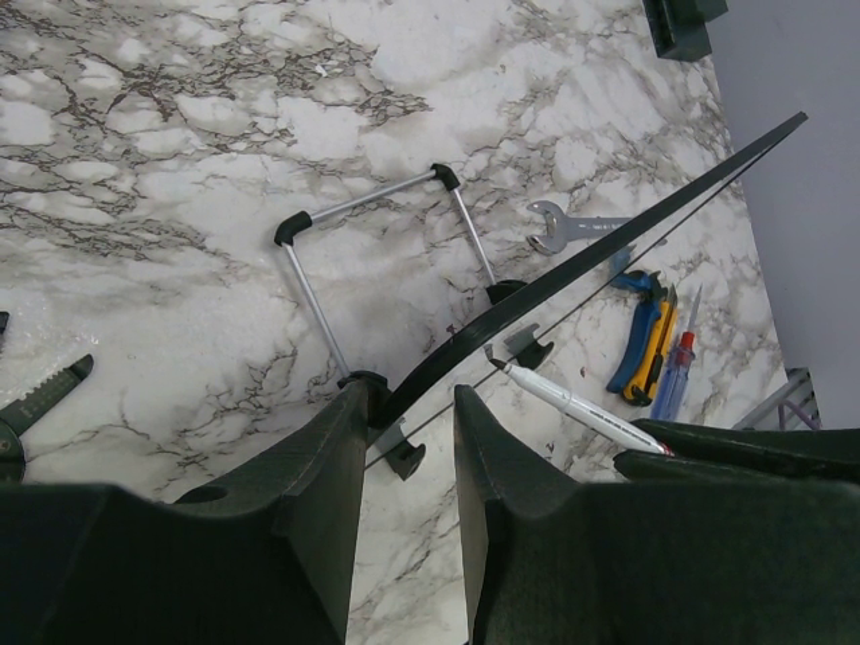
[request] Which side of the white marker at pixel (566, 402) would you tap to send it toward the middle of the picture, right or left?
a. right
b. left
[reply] a
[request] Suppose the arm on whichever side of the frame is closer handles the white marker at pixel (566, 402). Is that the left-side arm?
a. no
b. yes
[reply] a
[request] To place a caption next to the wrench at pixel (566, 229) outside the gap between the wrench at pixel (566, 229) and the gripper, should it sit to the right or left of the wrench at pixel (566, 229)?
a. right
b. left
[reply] a
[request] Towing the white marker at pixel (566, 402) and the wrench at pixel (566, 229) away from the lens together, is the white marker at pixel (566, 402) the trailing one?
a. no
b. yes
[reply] b
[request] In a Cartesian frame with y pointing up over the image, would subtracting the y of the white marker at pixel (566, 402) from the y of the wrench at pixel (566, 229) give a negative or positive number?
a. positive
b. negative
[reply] a
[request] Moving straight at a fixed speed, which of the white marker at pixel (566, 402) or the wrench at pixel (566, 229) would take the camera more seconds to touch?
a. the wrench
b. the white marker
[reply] a
